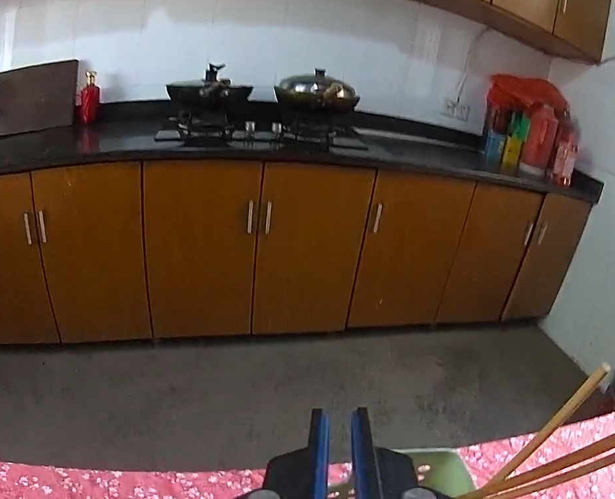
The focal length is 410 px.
Q: Is the point at x=339, y=239 or is the holder at x=444, y=469 the farther one from the camera?
A: point at x=339, y=239
Q: How far away does the point at x=183, y=158 sit from the point where this was shot in m?
A: 1.18
Q: Depth estimate for the point at x=182, y=51, please. (Unit: m)
A: 1.52
Q: what depth is the point at x=569, y=345 at
(Unit: m)
A: 1.74
Q: Under 0.8 metres from the camera, the point at x=335, y=268? Return a boolean.
A: False
Q: Tell me how far into the scene the point at x=220, y=244 sits, measured from the camera. (Unit: m)
A: 1.34
Q: please estimate depth for the point at x=416, y=496
(Unit: m)
A: 0.07
